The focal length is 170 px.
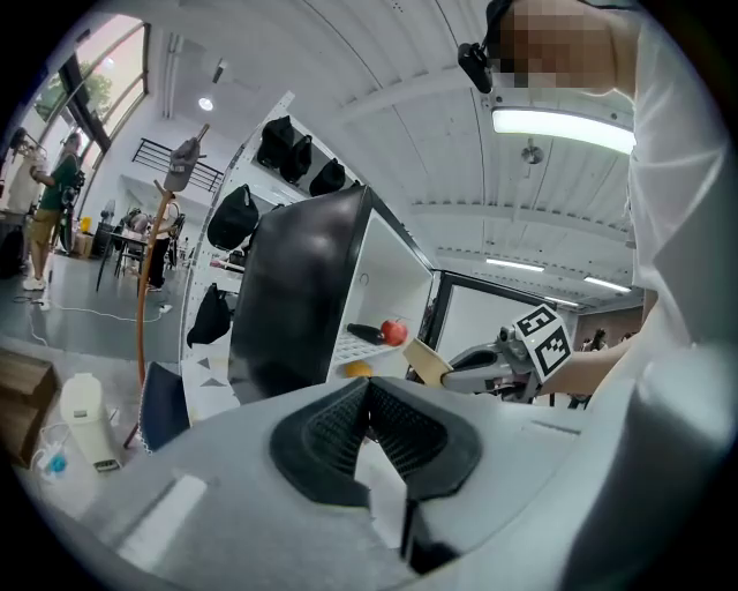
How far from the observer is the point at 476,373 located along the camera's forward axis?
0.210m

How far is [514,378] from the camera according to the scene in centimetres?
18.1

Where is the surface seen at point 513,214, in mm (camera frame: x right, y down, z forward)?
(2134, -1146, 1982)

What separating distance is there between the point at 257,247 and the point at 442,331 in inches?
21.85

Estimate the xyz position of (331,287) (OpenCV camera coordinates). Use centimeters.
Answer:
(-4.4, -0.5, 20.7)

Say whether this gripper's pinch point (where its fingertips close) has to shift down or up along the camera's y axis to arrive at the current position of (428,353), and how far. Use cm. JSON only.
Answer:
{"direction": "down", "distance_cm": 5.3}

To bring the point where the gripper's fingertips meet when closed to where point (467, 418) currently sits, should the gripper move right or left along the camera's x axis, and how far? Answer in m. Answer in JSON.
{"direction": "right", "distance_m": 0.028}

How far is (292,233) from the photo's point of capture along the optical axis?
0.278 metres

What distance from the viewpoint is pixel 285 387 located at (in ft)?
0.751

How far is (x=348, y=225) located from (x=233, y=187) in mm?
698

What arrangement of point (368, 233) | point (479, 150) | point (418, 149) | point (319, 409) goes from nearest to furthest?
point (319, 409) < point (368, 233) < point (479, 150) < point (418, 149)

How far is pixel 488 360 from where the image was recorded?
0.765 ft

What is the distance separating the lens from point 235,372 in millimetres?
345

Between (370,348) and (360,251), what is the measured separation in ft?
0.926

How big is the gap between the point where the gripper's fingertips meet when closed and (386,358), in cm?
48.3

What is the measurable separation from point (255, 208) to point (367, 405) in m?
0.788

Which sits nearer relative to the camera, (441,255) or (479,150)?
(479,150)

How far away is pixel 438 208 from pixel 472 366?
3091 mm

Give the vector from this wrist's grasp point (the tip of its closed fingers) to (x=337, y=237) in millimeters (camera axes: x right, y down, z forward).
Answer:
(-47, -124, 106)

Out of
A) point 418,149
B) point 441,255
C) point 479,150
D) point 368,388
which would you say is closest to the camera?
point 368,388

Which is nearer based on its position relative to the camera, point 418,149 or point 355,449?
point 355,449

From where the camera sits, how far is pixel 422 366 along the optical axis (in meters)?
0.274

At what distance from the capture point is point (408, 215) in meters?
3.103

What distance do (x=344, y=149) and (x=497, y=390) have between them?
236.5 cm

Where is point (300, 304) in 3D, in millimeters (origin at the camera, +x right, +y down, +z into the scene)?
(-95, 17, 235)

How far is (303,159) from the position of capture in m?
0.708

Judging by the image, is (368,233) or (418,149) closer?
(368,233)
